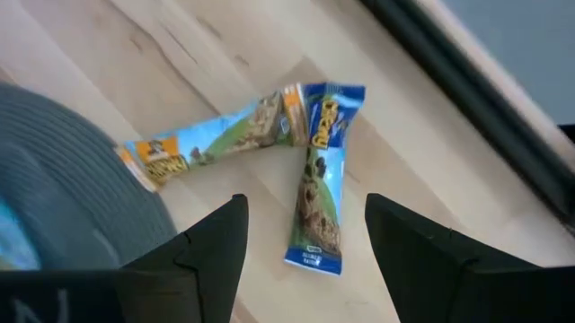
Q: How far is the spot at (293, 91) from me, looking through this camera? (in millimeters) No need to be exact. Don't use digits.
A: two hundred millimetres
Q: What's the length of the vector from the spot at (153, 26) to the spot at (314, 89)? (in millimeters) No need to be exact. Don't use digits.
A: one hundred twenty-nine millimetres
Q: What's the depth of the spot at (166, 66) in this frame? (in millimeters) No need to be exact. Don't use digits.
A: two hundred sixteen millimetres
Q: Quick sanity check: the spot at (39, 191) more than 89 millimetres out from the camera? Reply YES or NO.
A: YES
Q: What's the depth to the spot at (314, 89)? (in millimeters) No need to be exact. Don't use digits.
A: two hundred millimetres
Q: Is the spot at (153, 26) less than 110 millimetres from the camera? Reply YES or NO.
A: NO
